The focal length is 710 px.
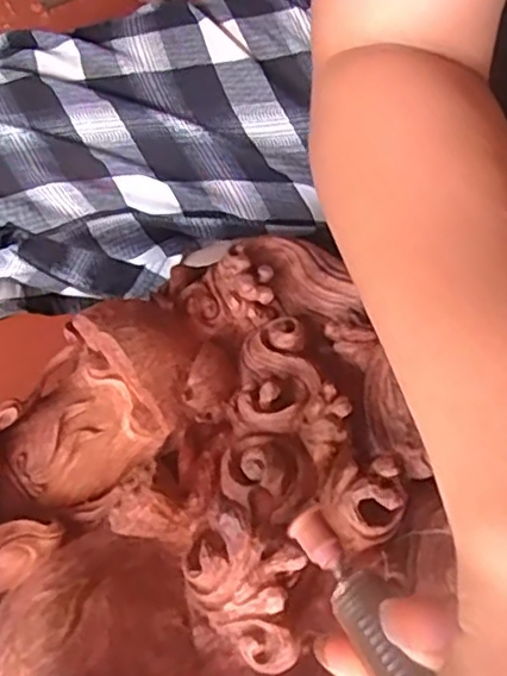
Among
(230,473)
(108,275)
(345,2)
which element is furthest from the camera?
(108,275)

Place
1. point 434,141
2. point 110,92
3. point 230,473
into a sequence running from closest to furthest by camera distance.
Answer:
1. point 434,141
2. point 230,473
3. point 110,92

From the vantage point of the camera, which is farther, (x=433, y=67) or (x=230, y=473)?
(x=230, y=473)

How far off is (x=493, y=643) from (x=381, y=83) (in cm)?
17.5

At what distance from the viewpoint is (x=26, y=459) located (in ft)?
1.036

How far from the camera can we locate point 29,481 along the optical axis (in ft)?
1.028

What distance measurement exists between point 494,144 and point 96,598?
0.207m

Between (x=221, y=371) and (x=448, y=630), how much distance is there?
158mm

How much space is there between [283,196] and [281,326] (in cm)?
14.8

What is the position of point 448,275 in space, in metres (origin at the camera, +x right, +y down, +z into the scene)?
(0.055, -0.019, 0.207)

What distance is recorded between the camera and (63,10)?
660 millimetres

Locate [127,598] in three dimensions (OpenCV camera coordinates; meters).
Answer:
(-0.045, 0.089, 0.267)

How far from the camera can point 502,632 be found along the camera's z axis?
0.532 feet

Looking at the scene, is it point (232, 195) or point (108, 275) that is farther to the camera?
point (108, 275)

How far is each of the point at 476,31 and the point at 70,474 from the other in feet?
0.814

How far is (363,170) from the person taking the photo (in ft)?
0.809

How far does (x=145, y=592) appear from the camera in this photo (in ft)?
0.886

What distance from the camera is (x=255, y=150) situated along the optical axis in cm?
43.0

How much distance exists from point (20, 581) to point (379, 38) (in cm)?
25.7

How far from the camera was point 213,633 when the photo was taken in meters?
0.249

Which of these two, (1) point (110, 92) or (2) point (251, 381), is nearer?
(2) point (251, 381)

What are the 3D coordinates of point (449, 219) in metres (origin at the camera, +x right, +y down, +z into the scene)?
(0.059, -0.037, 0.217)

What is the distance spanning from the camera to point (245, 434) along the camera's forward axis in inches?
11.97
